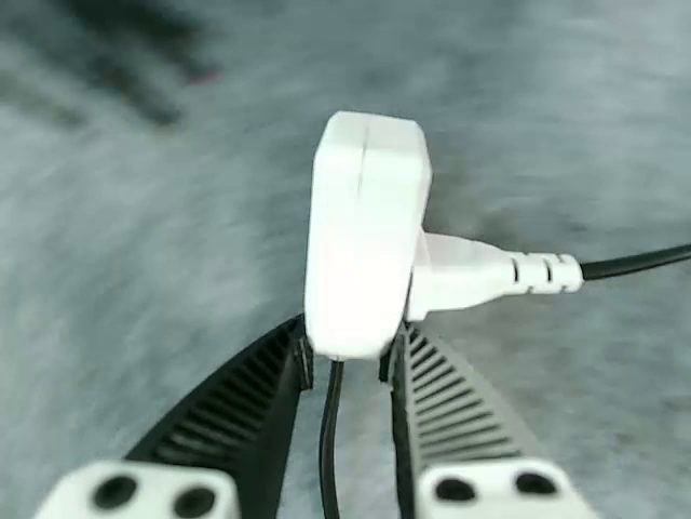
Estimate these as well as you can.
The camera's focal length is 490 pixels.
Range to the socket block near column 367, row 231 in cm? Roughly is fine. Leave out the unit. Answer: 9
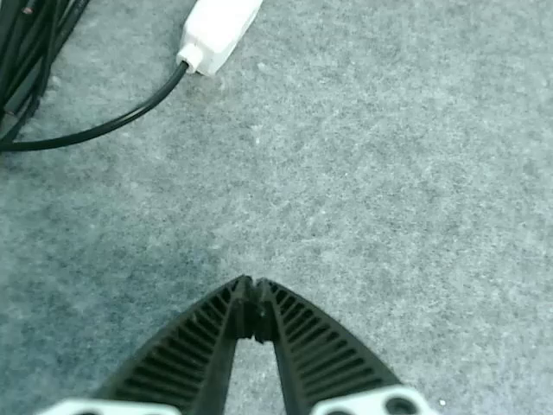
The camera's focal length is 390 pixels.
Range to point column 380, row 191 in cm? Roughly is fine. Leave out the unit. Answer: 18
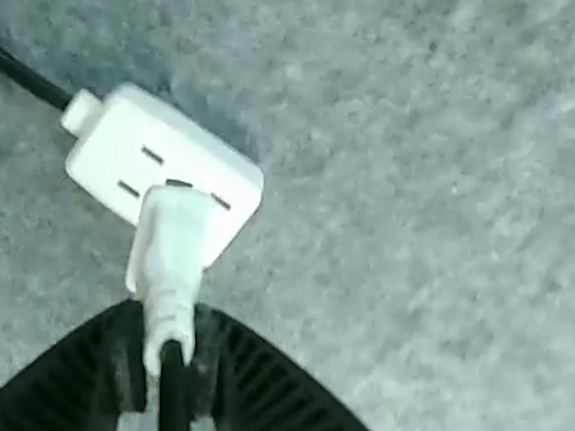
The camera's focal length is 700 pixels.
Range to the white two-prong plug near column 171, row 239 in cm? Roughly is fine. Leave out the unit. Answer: 13
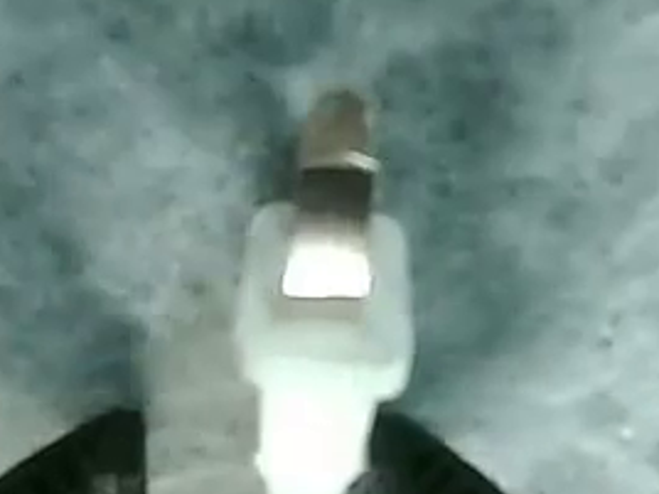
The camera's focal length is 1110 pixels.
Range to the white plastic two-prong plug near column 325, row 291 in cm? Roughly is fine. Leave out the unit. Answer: 9
